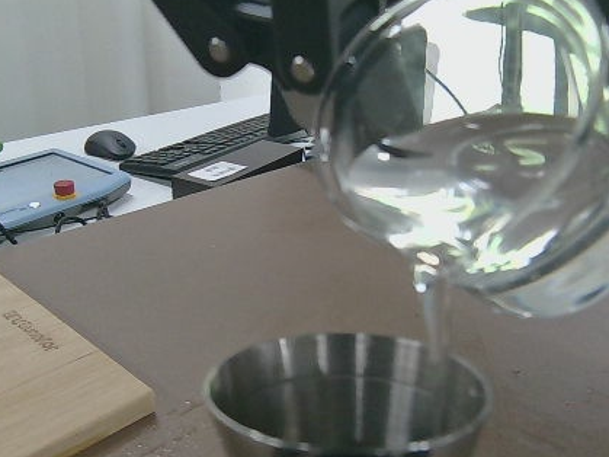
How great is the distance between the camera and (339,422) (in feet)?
0.428

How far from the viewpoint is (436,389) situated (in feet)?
0.401

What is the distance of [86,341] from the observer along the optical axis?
1.537 ft

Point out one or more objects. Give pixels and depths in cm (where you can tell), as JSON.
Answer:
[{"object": "metal jigger", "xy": [348, 409], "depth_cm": 13.1}, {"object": "clear glass", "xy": [481, 162]}]

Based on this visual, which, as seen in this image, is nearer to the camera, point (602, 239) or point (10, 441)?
point (602, 239)

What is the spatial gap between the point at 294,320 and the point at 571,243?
0.419m

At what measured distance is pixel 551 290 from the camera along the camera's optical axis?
0.135 metres

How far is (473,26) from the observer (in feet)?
0.413

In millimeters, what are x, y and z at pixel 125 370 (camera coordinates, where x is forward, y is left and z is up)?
(438, 117, -93)

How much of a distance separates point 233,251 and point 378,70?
536 mm

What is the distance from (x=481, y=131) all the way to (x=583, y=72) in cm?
1.9

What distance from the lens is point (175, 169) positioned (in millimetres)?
1096

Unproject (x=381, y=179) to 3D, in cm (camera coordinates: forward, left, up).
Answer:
(13.2, -1.5, 0.9)

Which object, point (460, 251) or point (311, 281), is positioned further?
point (311, 281)

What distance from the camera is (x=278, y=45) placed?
0.130 metres

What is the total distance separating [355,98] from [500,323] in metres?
0.450

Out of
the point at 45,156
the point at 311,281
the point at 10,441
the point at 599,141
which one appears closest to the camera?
the point at 599,141

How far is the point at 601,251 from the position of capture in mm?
130
